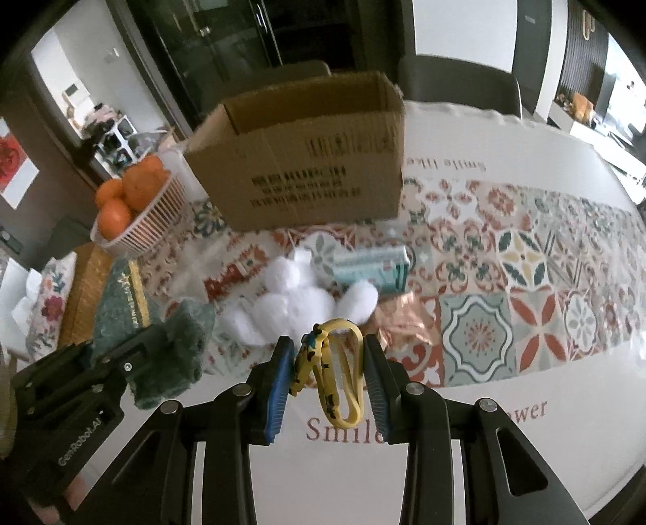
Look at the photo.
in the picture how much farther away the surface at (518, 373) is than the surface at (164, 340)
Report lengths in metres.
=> 0.066 m.
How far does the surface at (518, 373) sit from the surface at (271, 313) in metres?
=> Close to 0.272 m.
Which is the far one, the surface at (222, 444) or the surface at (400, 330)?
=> Farther: the surface at (400, 330)
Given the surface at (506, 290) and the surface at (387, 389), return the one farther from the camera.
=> Looks like the surface at (506, 290).
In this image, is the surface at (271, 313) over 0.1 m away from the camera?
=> Yes
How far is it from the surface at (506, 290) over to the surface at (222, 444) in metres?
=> My estimate is 0.312 m.
